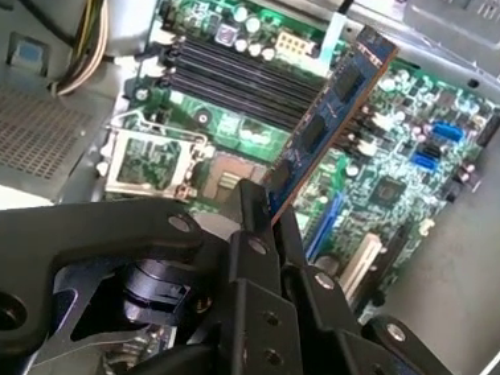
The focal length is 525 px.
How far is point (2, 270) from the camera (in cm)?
7.4
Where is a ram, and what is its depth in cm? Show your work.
Location: (339, 102)
Edge pixels: (268, 205), (382, 37)
Apparent size = √((382 − 268)² + (205 − 37)²) = 203 px
Physical size ≈ 5.1 cm
Distance from the camera = focal length × physical size ÷ apparent size = 525 × 5.1 ÷ 203 = 13.2 cm
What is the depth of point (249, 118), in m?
0.355
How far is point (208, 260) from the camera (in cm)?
11.3
